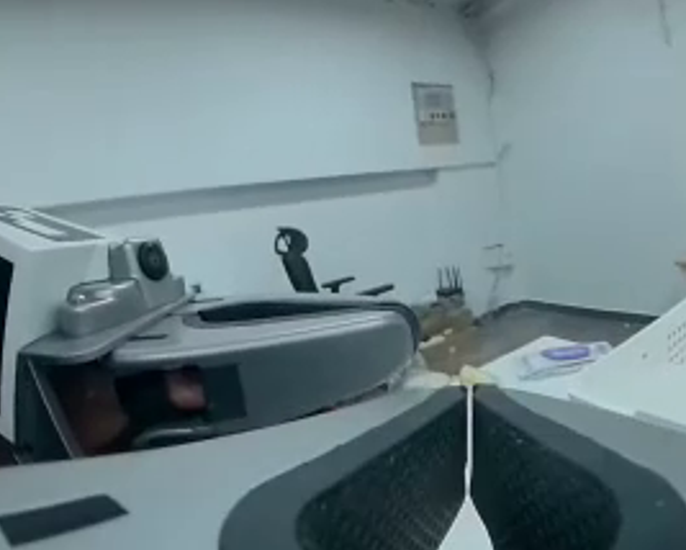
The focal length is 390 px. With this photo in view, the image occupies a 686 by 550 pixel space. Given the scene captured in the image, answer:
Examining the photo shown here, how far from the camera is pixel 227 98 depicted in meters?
2.60

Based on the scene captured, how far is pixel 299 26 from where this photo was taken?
8.743 ft

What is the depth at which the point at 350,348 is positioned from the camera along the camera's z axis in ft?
0.42

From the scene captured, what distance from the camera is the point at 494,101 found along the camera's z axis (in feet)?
10.61

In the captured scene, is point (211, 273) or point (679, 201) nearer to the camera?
point (679, 201)

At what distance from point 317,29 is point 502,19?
5.659 ft

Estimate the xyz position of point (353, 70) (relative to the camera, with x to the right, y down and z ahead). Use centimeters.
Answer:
(1.3, -158.6, 283.8)

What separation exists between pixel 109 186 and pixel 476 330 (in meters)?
2.91

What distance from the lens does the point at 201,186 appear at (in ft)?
8.66

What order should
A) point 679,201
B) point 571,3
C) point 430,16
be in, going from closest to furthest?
1. point 679,201
2. point 571,3
3. point 430,16

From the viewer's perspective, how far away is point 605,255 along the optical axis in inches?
99.92

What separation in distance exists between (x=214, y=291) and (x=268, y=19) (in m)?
1.99

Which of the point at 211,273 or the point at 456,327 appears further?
the point at 456,327

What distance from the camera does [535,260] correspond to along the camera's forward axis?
3.25 metres

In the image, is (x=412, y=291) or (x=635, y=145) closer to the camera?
(x=635, y=145)

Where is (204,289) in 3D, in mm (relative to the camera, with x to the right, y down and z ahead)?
(-949, 109, 2782)

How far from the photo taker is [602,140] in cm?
229.7

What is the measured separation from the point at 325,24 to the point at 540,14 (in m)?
1.81

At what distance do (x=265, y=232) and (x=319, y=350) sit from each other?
2.82 m

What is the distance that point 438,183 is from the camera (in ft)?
10.62

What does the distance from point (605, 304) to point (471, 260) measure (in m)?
1.25

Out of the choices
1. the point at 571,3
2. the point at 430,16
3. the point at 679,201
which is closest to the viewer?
the point at 679,201

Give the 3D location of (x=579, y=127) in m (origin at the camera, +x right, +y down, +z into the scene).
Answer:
(1.780, -1.115, 2.454)
